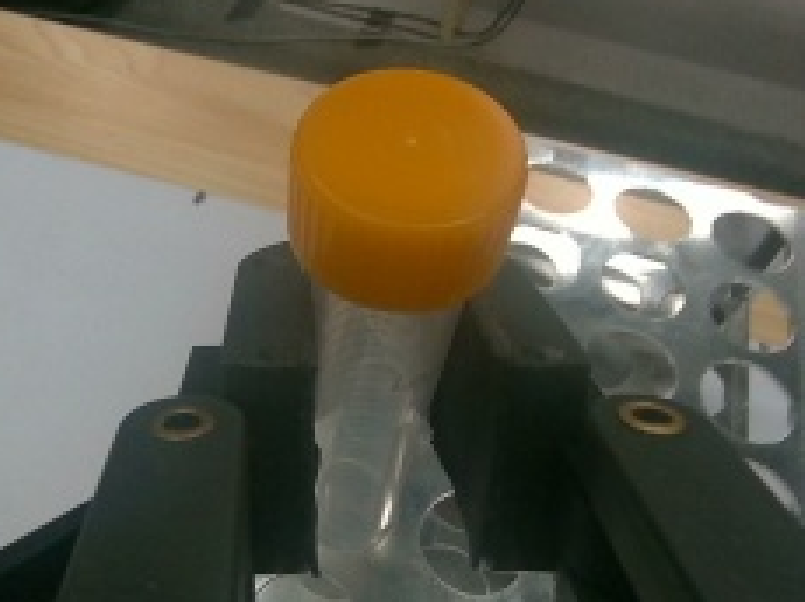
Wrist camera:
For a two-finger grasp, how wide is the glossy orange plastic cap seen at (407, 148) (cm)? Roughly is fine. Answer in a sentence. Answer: Side to side, the width of the glossy orange plastic cap seen at (407, 148) is about 2 cm.
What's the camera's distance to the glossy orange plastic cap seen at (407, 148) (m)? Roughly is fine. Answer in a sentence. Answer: From the viewpoint of this photo, the glossy orange plastic cap seen at (407, 148) is 0.06 m away.
